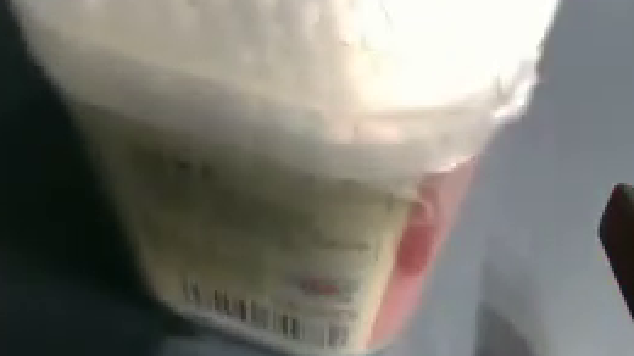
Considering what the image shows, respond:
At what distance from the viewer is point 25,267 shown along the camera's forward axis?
163mm

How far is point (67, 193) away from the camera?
174 millimetres

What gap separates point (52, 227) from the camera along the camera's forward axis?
0.169 meters

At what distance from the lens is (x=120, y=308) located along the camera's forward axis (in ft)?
0.519

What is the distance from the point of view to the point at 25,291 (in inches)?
6.28

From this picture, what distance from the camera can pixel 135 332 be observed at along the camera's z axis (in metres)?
0.155
